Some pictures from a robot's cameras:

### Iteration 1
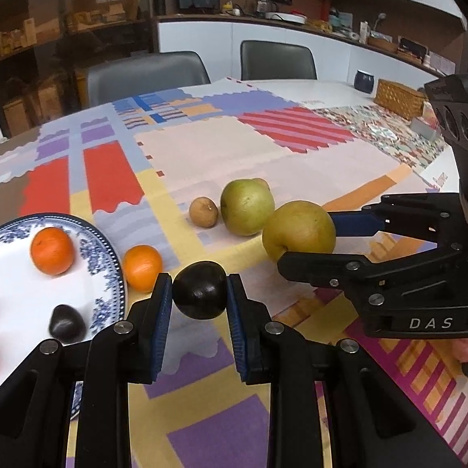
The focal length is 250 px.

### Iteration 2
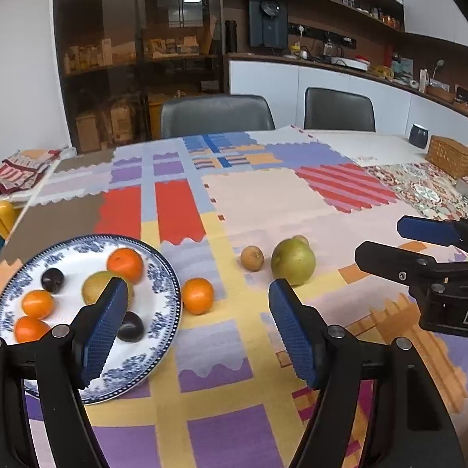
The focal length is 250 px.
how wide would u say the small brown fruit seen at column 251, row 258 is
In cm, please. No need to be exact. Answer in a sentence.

It measures about 3 centimeters.

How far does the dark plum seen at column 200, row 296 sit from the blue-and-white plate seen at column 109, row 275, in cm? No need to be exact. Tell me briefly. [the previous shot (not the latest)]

Close to 10 centimeters.

